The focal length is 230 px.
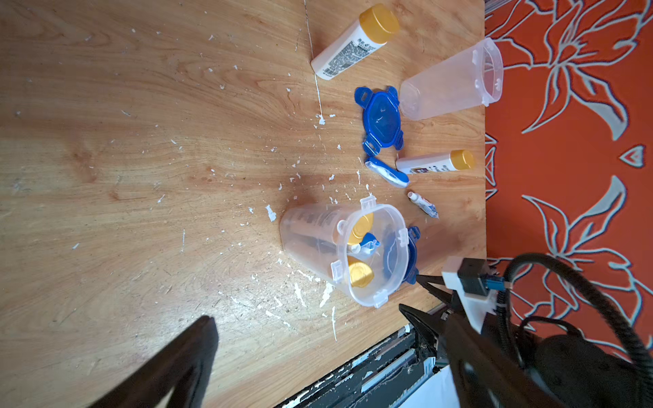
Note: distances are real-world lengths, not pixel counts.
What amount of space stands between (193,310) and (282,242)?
0.363 feet

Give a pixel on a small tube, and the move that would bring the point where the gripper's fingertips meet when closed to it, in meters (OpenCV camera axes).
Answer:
[422,204], offset (0.177, -0.037, 0.345)

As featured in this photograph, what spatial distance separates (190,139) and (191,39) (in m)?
0.094

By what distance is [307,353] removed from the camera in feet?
1.033

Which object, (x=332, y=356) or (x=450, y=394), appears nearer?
(x=332, y=356)

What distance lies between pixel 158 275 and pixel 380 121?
1.152 ft

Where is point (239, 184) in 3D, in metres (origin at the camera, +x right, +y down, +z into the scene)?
(-0.103, -0.014, 0.260)

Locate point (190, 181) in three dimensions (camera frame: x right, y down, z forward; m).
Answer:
(-0.142, -0.016, 0.232)

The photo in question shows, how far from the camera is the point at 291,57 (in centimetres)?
29.4

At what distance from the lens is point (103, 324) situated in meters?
0.196

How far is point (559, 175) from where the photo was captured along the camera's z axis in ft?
1.876

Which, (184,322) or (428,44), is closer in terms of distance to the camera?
(184,322)

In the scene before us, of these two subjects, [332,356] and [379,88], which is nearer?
[332,356]

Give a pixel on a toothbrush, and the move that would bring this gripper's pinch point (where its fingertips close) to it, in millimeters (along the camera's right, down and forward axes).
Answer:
[386, 172], offset (95, -90, 288)

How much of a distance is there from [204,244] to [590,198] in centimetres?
79.7

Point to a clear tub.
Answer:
(318, 233)

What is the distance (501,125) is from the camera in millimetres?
657

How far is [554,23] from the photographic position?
1.808 ft

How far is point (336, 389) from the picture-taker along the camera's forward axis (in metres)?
0.347

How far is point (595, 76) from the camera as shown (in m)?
0.509
